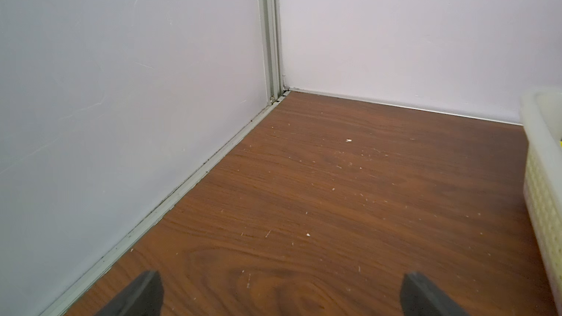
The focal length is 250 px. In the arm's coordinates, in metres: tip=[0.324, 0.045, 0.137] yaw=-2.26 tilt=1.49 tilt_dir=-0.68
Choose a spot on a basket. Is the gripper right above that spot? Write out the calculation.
Basket: pixel (557, 240)
Where the gripper would land: below the image
Offset right in the image ≈ 0.204 m
Offset up in the image ≈ 0.064 m
Image right, in the arm's axes = (cos(yaw), sin(yaw)) = (cos(-2.26), sin(-2.26)) = (-0.636, -0.772)
Image up, in the arm's axes = (-sin(yaw), cos(yaw)) = (0.772, -0.636)
Move = offset right * image right + offset up * image up = 0.204 * (-0.636, -0.772) + 0.064 * (0.772, -0.636) = (-0.080, -0.198) m
Goal = tip + move = (0.324, 0.045) + (-0.080, -0.198) = (0.244, -0.153) m
Distance to move = sqrt((-0.080)^2 + (-0.198)^2) = 0.214 m
Lined up (within 0.02 m)? 0.214 >= 0.02, so no
